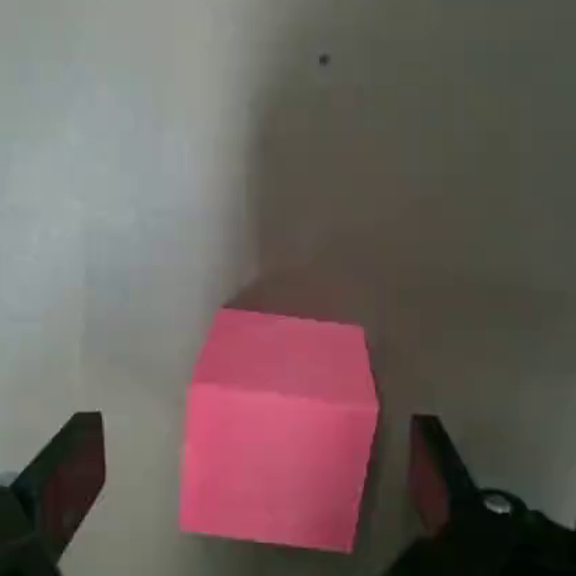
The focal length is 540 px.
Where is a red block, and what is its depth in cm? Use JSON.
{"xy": [281, 398], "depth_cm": 16.6}
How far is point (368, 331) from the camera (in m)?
0.225
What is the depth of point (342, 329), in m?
0.220
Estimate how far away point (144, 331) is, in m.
0.231
